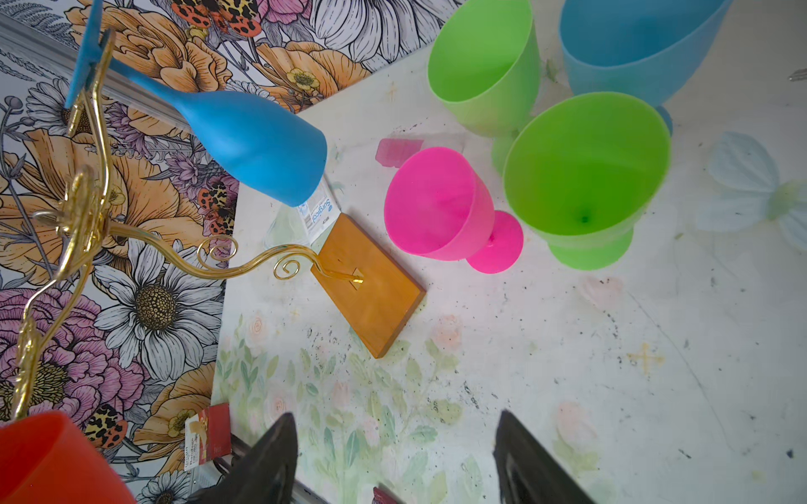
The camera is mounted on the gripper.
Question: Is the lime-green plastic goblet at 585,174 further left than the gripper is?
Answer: no

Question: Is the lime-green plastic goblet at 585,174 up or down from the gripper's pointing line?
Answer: up

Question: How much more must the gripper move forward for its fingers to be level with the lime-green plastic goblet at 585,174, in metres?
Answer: 0.171 m

